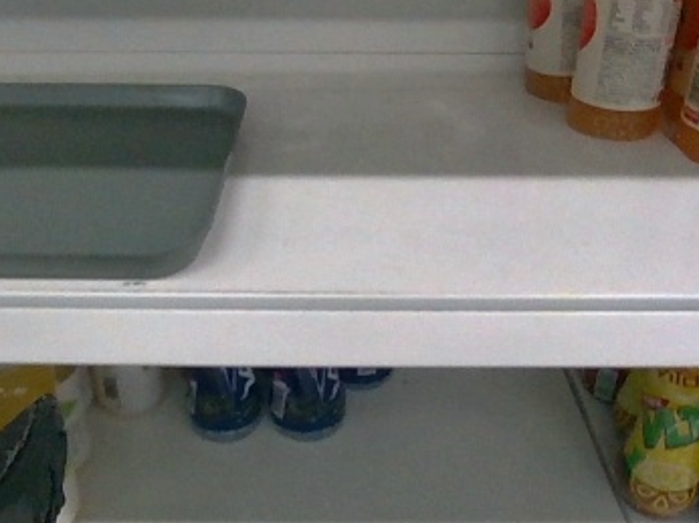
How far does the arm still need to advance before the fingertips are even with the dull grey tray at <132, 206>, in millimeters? Roughly 333 millimeters
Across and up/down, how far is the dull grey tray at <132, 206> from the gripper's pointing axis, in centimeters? 12.2 centimeters to the left, then 15.1 centimeters down
